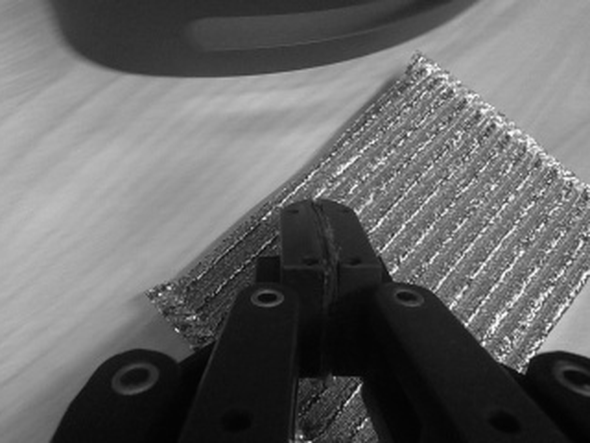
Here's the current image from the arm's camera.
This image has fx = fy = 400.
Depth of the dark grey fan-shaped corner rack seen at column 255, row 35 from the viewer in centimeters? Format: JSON {"estimate_cm": 13.4}
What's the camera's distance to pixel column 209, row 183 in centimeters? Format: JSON {"estimate_cm": 13.0}
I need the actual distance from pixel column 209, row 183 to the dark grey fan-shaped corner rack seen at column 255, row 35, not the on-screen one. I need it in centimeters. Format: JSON {"estimate_cm": 5.3}
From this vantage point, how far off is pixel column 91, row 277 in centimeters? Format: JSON {"estimate_cm": 11.4}
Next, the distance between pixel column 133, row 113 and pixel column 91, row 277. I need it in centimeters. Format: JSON {"estimate_cm": 5.7}
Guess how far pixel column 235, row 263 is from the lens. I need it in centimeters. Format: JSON {"estimate_cm": 10.3}
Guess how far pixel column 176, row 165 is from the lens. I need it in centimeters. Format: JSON {"estimate_cm": 13.0}
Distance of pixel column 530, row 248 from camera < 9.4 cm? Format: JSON {"estimate": false}
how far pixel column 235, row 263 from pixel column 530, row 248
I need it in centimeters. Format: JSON {"estimate_cm": 9.4}
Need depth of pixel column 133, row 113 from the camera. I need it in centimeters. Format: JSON {"estimate_cm": 13.4}
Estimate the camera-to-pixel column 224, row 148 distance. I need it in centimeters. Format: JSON {"estimate_cm": 13.5}
